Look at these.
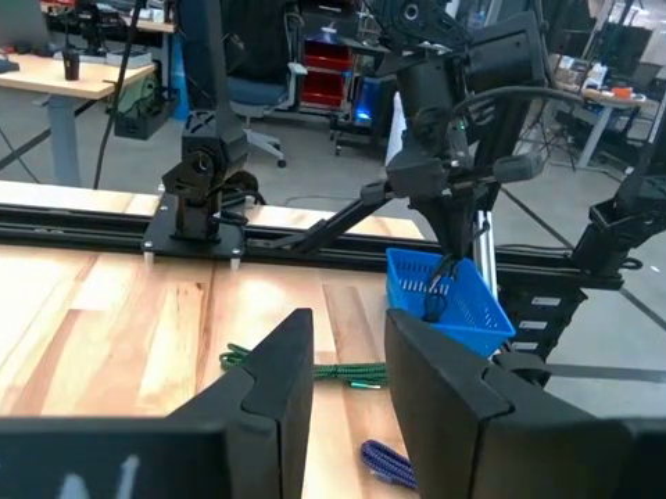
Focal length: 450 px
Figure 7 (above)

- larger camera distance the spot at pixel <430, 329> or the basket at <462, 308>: the basket at <462, 308>
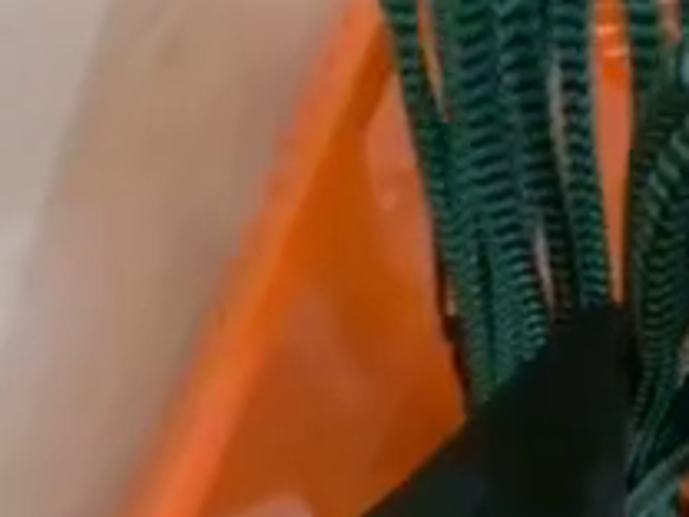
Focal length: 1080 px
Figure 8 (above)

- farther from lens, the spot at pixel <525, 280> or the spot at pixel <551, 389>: the spot at pixel <525, 280>
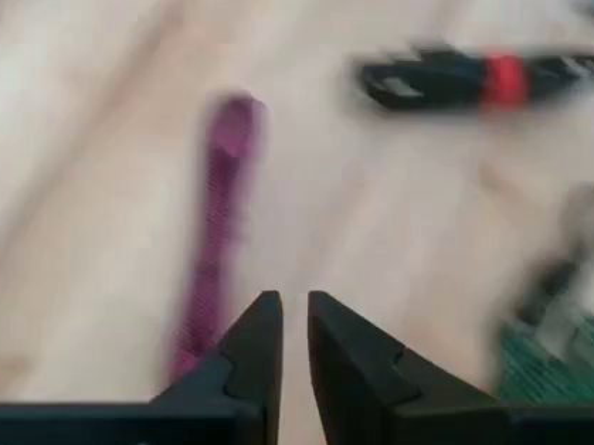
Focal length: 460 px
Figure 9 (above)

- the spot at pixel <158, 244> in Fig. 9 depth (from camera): 0.7ft
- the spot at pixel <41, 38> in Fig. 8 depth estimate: 0.6ft
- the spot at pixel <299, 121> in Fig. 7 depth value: 14.7ft
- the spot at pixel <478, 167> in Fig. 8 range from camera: 0.3ft
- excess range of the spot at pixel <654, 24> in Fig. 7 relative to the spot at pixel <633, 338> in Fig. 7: 6.8ft
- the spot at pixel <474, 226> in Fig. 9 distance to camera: 0.8ft
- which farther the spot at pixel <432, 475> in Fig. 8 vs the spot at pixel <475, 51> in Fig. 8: the spot at pixel <475, 51> in Fig. 8
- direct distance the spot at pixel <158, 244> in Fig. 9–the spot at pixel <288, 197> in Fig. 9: 0.2ft
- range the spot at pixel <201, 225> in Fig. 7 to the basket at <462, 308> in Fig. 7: 1.1ft
